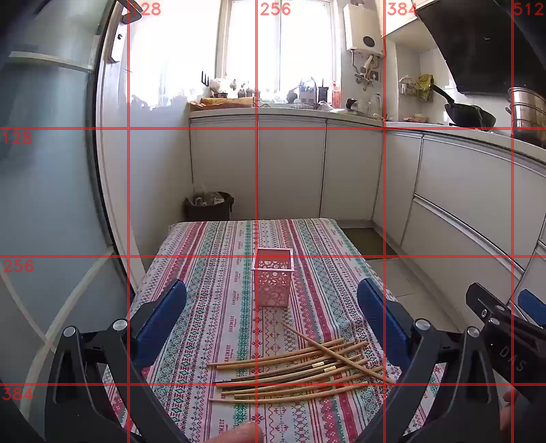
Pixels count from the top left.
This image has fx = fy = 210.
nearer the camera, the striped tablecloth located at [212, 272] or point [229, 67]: the striped tablecloth located at [212, 272]
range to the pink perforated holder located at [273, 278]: 15 inches
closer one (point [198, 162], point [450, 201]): point [450, 201]
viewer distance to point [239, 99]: 49 inches
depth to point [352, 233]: 53 inches
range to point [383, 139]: 45 inches
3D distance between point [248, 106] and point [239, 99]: 11 inches
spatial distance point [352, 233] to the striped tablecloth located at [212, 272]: 43 inches
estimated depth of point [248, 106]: 41 inches
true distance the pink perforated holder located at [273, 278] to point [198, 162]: 40 inches
